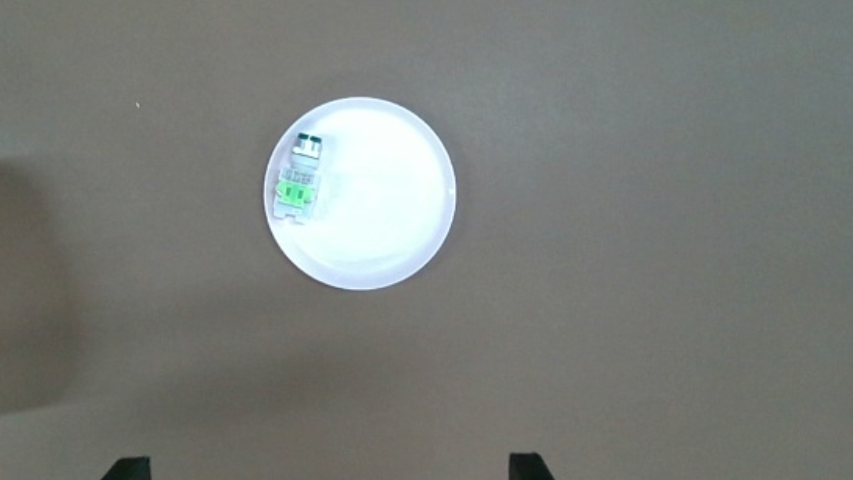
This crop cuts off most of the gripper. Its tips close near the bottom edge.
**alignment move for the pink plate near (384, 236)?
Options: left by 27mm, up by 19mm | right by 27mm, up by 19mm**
right by 27mm, up by 19mm

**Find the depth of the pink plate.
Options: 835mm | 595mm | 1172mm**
595mm

